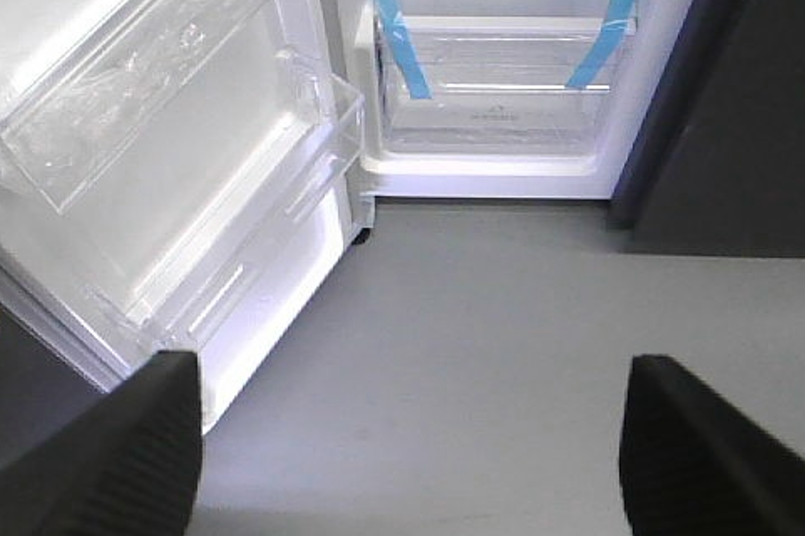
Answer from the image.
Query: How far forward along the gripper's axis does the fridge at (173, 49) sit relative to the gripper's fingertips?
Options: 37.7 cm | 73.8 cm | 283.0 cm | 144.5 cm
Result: 37.7 cm
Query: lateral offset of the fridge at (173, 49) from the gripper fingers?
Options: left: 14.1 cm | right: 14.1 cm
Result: left: 14.1 cm
